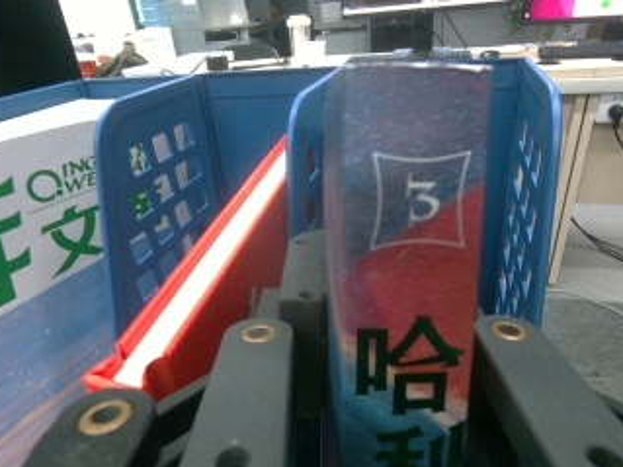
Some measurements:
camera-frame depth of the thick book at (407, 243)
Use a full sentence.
In camera coordinates, the thick book at (407, 243) has a depth of 0.058 meters.
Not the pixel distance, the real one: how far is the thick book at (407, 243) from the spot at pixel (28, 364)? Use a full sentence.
Taking depth into account, the thick book at (407, 243) and the spot at pixel (28, 364) are 0.220 meters apart.
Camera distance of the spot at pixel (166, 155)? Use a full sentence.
The spot at pixel (166, 155) has a depth from the camera of 0.211 meters.
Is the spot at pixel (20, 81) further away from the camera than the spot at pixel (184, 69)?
no
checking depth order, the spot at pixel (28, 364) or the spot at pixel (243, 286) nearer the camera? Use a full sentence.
When the spot at pixel (28, 364) and the spot at pixel (243, 286) are compared by distance to the camera, the closer is the spot at pixel (243, 286).
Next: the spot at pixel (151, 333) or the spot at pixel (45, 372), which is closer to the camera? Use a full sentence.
Of the spot at pixel (151, 333) and the spot at pixel (45, 372), nearest the camera position is the spot at pixel (151, 333).
